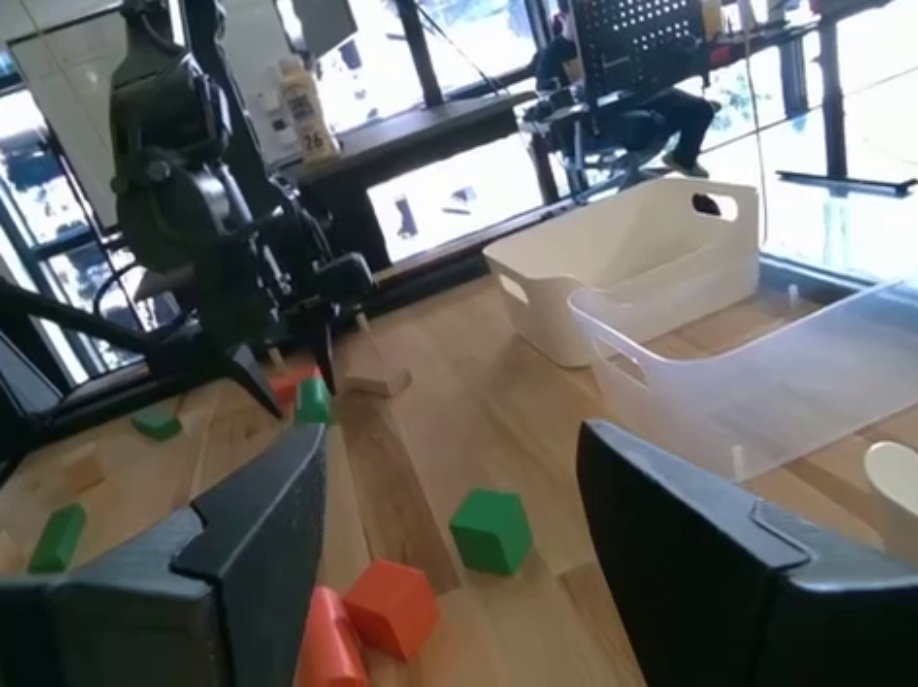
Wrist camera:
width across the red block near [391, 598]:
43 mm
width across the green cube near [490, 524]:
45 mm
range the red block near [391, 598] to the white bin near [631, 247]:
443 mm
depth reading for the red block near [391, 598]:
296 mm
